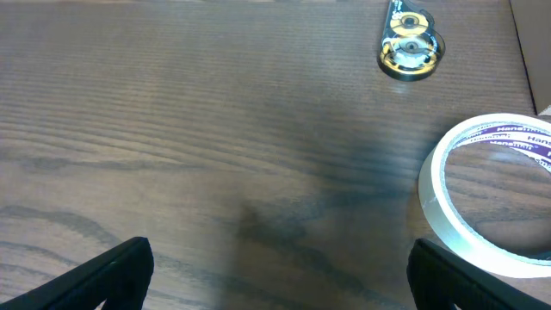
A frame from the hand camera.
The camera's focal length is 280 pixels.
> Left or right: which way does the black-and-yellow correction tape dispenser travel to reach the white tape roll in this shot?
right
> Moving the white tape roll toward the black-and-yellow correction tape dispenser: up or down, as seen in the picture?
up
